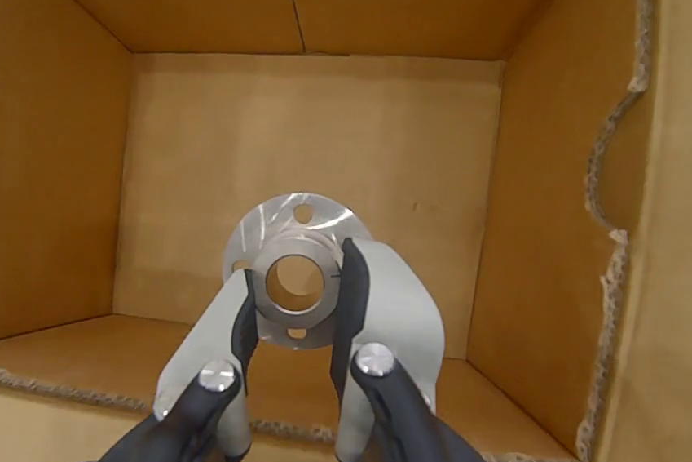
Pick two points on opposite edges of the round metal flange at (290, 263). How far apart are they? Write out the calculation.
Real size ≈ 5.3 cm
Endpoints: (262, 339), (316, 195)
Size in pixels = sqrt((316 - 262)^2 + (339 - 195)^2) = 154 px
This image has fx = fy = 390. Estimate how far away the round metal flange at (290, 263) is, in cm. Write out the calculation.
Distance = focal length * real size / size in pixels = 390 * 5.3 / 154 = 13.4 cm
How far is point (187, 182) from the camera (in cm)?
31.4
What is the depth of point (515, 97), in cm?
24.8
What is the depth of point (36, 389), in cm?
17.3
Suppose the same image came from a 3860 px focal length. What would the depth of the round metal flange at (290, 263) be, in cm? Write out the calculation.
Distance = focal length * real size / size in pixels = 3860 * 5.3 / 154 = 132.8 cm
